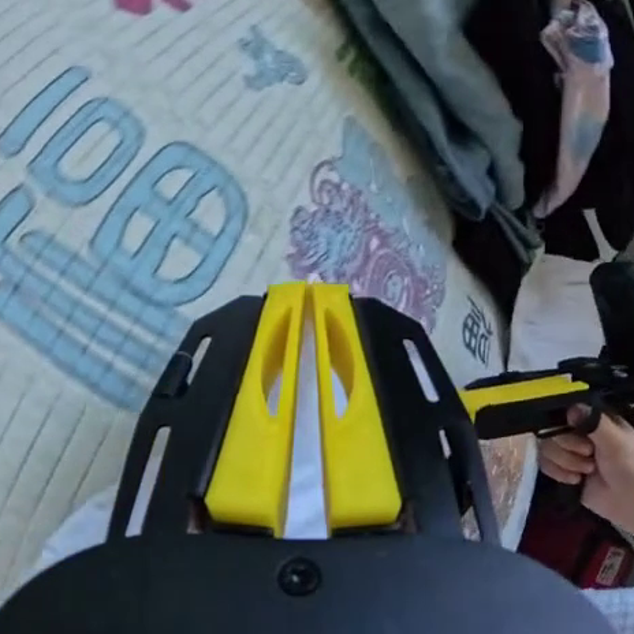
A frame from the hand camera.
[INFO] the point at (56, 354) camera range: 5.0 in
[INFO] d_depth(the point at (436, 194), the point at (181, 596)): 10.1 in
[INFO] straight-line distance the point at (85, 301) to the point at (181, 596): 4.8 in
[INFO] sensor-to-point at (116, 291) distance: 5.6 in
